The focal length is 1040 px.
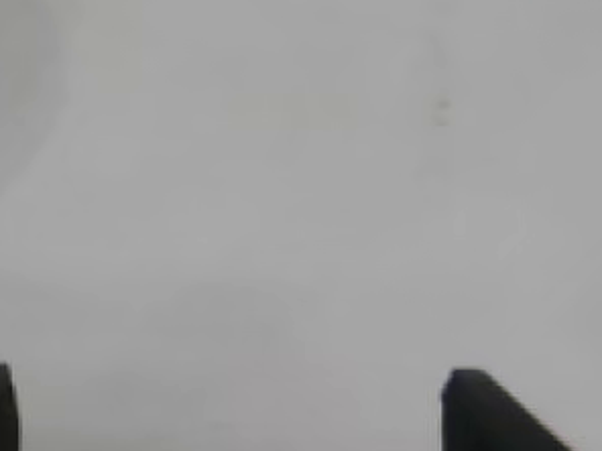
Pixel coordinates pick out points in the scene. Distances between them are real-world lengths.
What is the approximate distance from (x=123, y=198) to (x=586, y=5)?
0.252 meters

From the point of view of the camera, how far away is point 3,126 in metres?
0.460

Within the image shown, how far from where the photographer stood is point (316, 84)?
483mm

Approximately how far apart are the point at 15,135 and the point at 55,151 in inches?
0.86

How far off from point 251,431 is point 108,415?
0.169ft

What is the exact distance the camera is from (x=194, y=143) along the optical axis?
459 mm

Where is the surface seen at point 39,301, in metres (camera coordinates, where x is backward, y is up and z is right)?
(-0.404, -0.030, -0.102)

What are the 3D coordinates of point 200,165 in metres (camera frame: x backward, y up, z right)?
(-0.450, 0.026, -0.044)

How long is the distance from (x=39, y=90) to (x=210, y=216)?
0.111 m

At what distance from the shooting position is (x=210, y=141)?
18.06 inches

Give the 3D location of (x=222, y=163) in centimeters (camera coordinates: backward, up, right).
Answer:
(-45.2, 2.7, -3.4)

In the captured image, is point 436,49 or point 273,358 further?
point 436,49

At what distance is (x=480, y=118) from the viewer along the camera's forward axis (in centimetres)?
47.2

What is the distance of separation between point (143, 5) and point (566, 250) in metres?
0.237

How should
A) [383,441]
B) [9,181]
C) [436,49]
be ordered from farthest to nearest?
[436,49] → [9,181] → [383,441]

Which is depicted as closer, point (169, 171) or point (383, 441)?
point (383, 441)

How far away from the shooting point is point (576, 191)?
44.7cm

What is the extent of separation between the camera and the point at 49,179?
0.443 meters

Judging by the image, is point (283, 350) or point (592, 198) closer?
point (283, 350)

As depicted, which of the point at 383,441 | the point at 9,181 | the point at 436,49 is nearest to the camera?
the point at 383,441

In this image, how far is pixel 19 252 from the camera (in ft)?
1.373

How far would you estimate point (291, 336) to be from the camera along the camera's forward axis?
0.399 meters

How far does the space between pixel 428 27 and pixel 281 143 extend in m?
0.105
